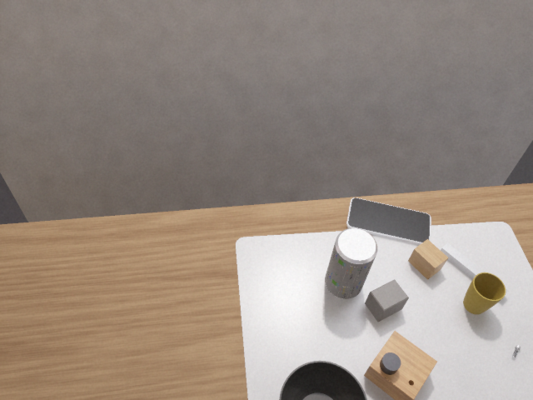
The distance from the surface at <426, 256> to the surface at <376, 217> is 12.6 centimeters.
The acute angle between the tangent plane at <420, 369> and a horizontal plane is 0°.
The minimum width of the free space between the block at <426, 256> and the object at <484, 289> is 5.5 centimeters.
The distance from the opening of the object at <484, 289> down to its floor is 6.2 centimeters.
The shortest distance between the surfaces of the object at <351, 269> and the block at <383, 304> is 1.8 centimeters.
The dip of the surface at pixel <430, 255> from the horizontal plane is 0°.
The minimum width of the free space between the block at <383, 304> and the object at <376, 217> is 11.2 centimeters.
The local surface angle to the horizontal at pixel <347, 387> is 59°.
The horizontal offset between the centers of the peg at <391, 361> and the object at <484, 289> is 21.6 centimeters.
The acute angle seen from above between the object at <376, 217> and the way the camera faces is 80°.
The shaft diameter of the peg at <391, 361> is 2.7 centimeters.
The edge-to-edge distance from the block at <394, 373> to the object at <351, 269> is 8.8 centimeters.
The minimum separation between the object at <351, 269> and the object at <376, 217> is 8.3 centimeters.
